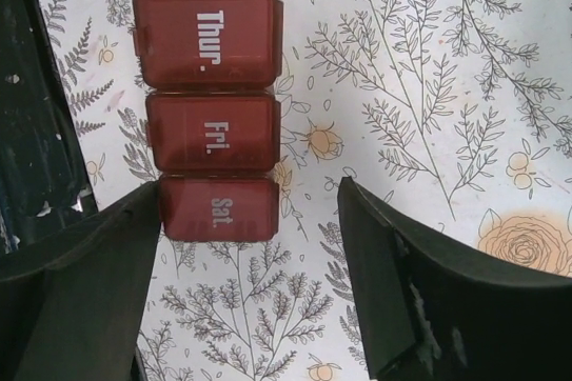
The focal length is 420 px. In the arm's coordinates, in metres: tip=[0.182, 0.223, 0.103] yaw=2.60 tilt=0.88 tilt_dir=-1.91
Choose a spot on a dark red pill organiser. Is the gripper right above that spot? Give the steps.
Dark red pill organiser: at (203, 38)
Where the gripper would land: (250, 190)
Offset right in the image ≈ -0.003 m
Offset up in the image ≈ 0.046 m
Image right, in the arm's axes = (cos(yaw), sin(yaw)) = (cos(2.60), sin(2.60)) = (-0.857, 0.516)
Image up, in the arm's axes = (-sin(yaw), cos(yaw)) = (-0.516, -0.857)
Move = offset right · image right + offset up · image up = -0.003 · (-0.857, 0.516) + 0.046 · (-0.516, -0.857) = (-0.021, -0.041) m
Target = tip + move = (0.182, 0.223) + (-0.021, -0.041) = (0.161, 0.182) m
Length of the move = √((-0.021)² + (-0.041)²) = 0.046 m
Lined up (within 0.02 m)? 0.046 ≥ 0.02, so no
